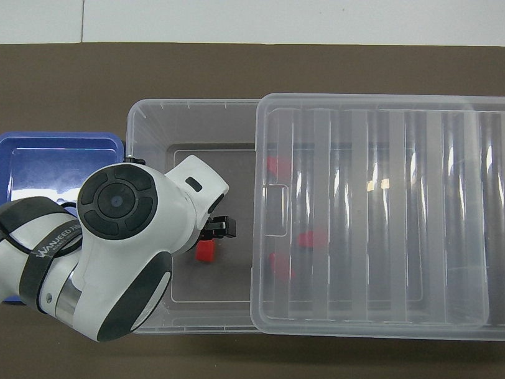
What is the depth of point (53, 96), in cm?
88.5
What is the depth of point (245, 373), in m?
0.822
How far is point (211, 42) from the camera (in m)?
0.897
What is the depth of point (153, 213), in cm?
37.5
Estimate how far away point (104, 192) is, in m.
0.373
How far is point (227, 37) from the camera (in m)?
0.905
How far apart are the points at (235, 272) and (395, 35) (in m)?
0.602
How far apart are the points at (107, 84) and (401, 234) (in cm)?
65.9
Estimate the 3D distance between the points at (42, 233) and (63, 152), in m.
0.525
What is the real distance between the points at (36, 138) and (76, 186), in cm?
12.2
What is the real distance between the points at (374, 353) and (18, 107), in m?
0.878
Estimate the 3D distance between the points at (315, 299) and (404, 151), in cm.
28.3
